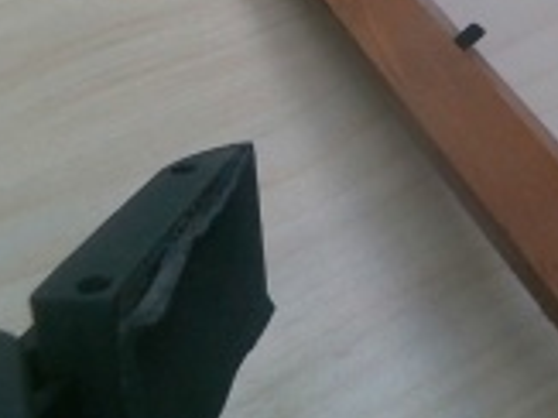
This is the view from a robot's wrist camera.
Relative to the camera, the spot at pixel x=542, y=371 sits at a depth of 151 mm.
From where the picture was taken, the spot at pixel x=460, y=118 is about 134 mm away.
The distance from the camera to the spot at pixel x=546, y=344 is 153 mm.
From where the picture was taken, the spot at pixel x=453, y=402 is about 149 mm away.
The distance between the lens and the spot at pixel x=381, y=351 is 155 mm.
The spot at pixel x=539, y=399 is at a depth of 149 mm.
